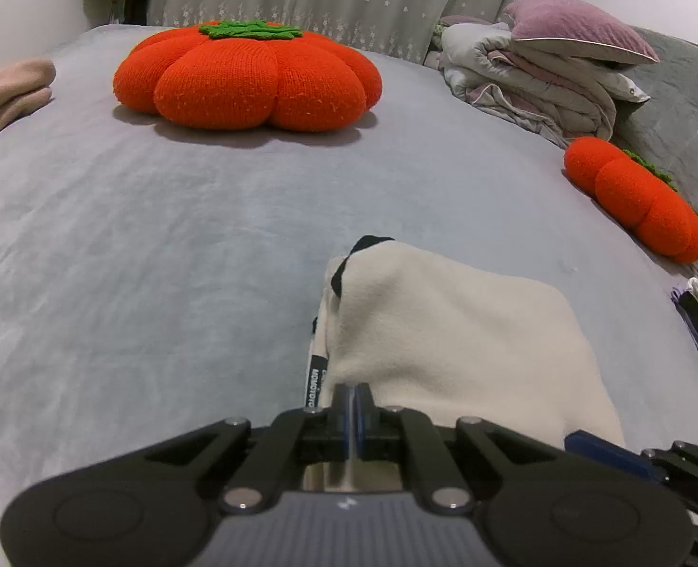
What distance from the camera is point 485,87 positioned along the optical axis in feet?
2.665

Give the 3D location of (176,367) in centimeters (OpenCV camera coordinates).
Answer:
(-8.9, 4.2, 16.5)

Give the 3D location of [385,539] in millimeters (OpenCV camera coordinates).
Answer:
(6, 41, 47)

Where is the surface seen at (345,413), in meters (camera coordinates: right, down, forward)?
(-0.001, 0.041, 0.109)

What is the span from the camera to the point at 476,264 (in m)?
0.297

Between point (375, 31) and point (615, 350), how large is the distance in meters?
2.292

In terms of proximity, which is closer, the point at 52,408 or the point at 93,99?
the point at 52,408

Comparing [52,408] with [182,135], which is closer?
[52,408]

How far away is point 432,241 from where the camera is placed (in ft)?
0.997

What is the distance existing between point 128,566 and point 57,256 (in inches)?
9.46

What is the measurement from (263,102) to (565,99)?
898 mm

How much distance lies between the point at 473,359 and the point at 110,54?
103.2 cm

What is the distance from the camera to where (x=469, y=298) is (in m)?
0.187

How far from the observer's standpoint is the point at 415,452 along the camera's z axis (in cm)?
7.5

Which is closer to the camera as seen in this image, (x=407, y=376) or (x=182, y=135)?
(x=407, y=376)

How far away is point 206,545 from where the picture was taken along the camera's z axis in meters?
0.042

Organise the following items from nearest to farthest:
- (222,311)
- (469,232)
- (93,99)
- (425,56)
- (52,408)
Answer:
(52,408) → (222,311) → (469,232) → (93,99) → (425,56)

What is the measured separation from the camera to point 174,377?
161 millimetres

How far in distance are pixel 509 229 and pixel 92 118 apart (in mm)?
541

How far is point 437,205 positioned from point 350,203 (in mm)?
98

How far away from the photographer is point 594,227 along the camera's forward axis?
0.479 m

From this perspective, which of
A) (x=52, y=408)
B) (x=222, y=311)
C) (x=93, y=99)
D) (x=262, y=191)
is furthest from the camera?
(x=93, y=99)

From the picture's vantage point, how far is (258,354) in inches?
7.26
